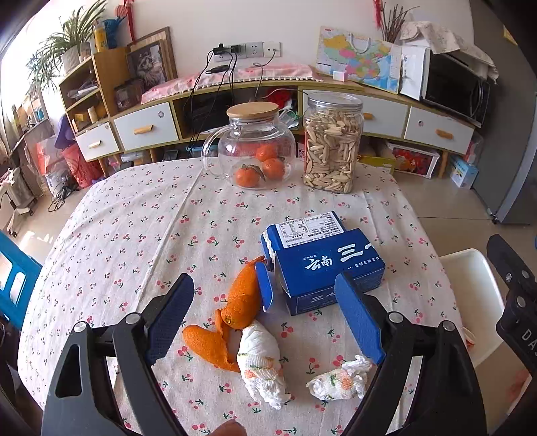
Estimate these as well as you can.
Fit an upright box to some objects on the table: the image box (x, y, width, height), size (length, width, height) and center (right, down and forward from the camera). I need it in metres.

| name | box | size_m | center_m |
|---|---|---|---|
| crumpled white tissue | [237, 320, 54, 90] | [0.085, 0.036, 0.029] | [-0.005, 0.132, 0.149] |

